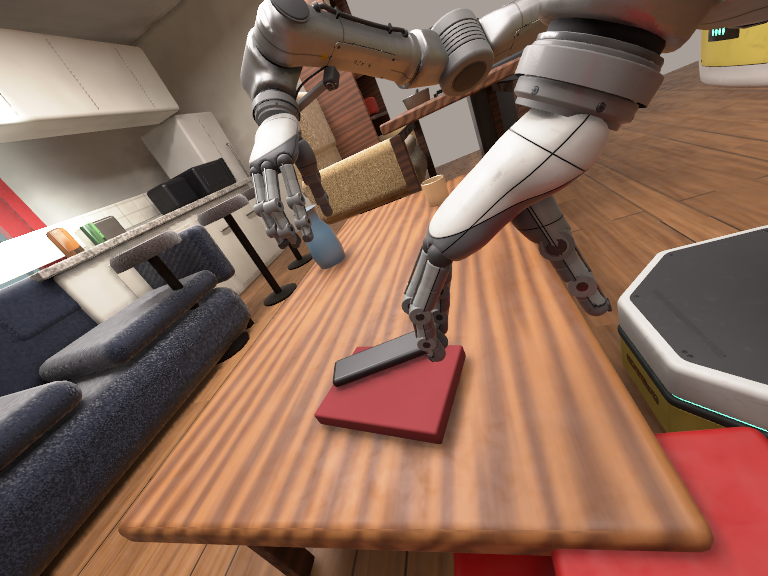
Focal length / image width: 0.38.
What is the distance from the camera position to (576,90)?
0.139 m

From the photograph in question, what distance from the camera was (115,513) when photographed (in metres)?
1.210

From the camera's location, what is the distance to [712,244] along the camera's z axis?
760mm

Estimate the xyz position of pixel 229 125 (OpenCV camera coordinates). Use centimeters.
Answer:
(-192.8, -202.7, 388.7)

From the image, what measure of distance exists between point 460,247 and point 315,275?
3.382ft

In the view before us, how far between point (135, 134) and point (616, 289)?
4.624 metres

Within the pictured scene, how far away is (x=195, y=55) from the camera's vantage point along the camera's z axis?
353.7 cm

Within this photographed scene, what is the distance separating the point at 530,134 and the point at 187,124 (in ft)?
13.378

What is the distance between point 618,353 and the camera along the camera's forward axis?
90.7cm

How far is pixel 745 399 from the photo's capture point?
0.498 m

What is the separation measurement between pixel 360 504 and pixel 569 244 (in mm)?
376

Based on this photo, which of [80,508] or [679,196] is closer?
[80,508]

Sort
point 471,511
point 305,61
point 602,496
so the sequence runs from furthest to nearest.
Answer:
point 305,61, point 471,511, point 602,496

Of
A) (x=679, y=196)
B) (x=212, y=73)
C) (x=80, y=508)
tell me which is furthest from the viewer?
(x=212, y=73)

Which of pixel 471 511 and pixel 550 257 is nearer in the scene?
pixel 550 257

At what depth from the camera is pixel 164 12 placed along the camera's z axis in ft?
10.950

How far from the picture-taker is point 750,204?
1.195 meters

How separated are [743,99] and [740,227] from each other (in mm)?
1713

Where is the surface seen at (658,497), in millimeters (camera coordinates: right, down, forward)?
(246, 188, 279)

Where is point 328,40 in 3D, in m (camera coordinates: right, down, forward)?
(-0.075, -0.333, 0.419)

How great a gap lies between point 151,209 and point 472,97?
10.025 feet

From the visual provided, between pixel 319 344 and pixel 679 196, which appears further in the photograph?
pixel 679 196

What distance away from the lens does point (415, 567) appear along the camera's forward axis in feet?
2.244
